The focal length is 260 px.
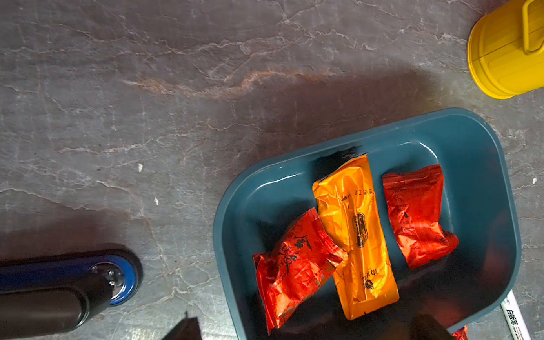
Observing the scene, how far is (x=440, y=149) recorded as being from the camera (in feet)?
0.825

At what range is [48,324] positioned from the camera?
0.169 m

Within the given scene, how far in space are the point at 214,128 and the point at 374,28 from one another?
185 millimetres

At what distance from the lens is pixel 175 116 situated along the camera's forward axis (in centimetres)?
23.9

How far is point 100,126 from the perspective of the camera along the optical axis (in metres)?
0.233

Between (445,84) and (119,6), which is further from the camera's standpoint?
(445,84)

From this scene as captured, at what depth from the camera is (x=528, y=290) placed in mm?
275

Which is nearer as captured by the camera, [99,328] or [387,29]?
[99,328]

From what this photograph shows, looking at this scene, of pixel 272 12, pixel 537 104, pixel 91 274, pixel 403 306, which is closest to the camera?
pixel 91 274

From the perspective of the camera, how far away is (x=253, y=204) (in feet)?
0.784

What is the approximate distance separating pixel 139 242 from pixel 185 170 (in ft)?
0.220

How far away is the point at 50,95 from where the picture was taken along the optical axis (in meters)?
0.230

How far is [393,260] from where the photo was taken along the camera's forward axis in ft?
0.833

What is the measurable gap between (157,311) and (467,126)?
0.302 m

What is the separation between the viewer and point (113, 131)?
0.234 metres

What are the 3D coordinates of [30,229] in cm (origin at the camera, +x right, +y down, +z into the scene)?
(-18.1, 4.3, 22.6)

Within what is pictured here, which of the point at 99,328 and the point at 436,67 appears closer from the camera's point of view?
the point at 99,328

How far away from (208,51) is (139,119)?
0.079 meters

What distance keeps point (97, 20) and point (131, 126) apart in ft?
0.269

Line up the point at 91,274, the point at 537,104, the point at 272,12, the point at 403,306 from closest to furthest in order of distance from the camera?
the point at 91,274
the point at 403,306
the point at 272,12
the point at 537,104

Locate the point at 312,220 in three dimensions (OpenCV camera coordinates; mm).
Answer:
(36, 42, 228)

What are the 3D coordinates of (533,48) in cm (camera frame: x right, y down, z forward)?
(22.4, -9.7, 20.1)

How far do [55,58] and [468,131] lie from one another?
0.341m
